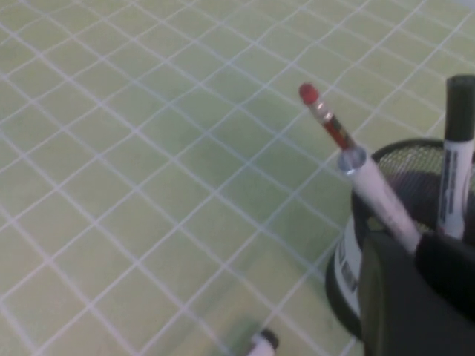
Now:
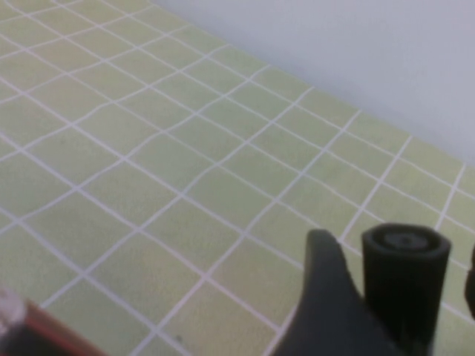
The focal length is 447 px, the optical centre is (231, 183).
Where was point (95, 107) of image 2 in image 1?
[266, 28]
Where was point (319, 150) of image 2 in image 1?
[434, 47]
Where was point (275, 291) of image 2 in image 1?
hidden
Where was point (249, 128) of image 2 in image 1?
[378, 34]
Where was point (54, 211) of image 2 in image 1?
[256, 98]
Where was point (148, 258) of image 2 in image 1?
[315, 125]
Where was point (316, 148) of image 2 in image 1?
[432, 45]
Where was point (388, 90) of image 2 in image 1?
out of view
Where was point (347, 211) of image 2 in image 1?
hidden
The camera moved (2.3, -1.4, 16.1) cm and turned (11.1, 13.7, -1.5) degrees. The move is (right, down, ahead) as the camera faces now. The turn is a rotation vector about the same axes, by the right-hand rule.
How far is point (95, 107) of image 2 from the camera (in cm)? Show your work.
Same point in image 1: (266, 28)
Lens distortion: small
Without the rotation = (266, 28) rotated by (-11.1, -13.7, 1.5) degrees = (162, 119)
Disparity in x = 162 - 95 = 67 px
Pixels from centre = 162 - 231 = -69 px
Depth = (focal length × move right - pixels from centre × move ahead) / disparity = (447 × 2.3 - (-69) × 16.1) / 67 = (1028.1 - (-1110.9)) / 67 = 2139 / 67 = 31.9 cm
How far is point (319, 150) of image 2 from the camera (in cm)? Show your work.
Same point in image 1: (434, 47)
Lens distortion: small
Without the rotation = (434, 47) rotated by (-11.1, -13.7, 1.5) degrees = (313, 147)
Disparity in x = 313 - 319 = -6 px, too small to triangulate
Estimated depth ≈ 34.7 cm
